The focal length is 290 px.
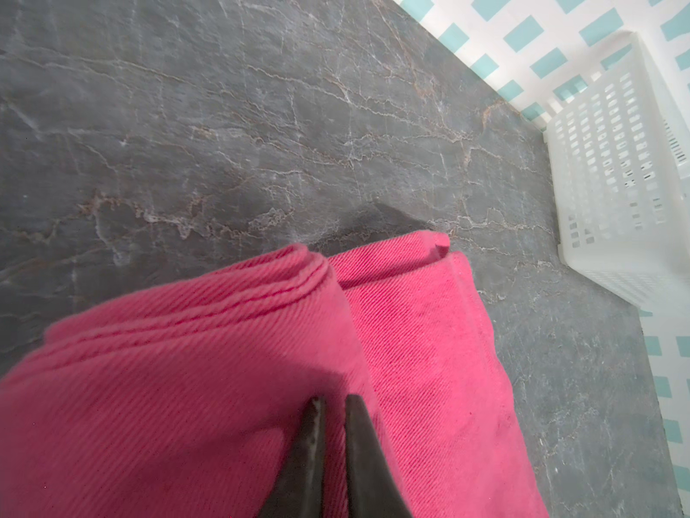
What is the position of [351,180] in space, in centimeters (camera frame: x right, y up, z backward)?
(0.4, 4.8, -18.8)

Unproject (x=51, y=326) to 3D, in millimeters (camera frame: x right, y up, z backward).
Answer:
(-92, -20, -87)

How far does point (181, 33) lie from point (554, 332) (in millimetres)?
381

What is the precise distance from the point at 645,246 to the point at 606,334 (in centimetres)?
16.1

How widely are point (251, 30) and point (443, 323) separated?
0.198 meters

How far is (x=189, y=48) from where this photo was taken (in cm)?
14.2

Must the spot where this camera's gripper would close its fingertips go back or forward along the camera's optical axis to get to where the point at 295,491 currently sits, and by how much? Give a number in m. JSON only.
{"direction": "back", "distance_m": 0.036}

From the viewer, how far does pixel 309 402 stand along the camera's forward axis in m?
0.092

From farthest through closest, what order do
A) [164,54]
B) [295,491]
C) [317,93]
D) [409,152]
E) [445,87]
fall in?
[445,87], [409,152], [317,93], [164,54], [295,491]

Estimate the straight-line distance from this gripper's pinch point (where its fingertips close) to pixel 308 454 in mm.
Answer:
26

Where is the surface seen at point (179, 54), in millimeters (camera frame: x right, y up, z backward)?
(-83, 96, -138)

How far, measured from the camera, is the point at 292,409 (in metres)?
0.098

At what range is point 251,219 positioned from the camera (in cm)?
14.4

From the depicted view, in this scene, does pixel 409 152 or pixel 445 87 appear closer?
pixel 409 152

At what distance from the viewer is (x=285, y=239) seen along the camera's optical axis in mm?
152

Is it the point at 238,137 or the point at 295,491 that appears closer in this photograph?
the point at 295,491

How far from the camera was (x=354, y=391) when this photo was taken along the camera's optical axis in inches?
4.42

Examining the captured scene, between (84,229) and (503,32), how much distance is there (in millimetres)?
417

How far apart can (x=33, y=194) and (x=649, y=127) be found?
17.85 inches

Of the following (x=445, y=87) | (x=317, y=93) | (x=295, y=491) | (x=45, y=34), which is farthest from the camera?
(x=445, y=87)

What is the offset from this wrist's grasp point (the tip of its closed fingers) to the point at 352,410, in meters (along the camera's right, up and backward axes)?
(0.006, 0.006, 0.010)

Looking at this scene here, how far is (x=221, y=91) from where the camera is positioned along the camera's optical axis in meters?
0.147

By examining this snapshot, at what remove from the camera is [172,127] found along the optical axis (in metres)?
0.130

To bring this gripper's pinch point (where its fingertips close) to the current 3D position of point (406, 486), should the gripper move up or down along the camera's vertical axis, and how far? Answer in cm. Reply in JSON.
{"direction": "down", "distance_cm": 5.6}

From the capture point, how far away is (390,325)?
0.159m

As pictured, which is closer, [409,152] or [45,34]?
[45,34]

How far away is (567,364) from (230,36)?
393mm
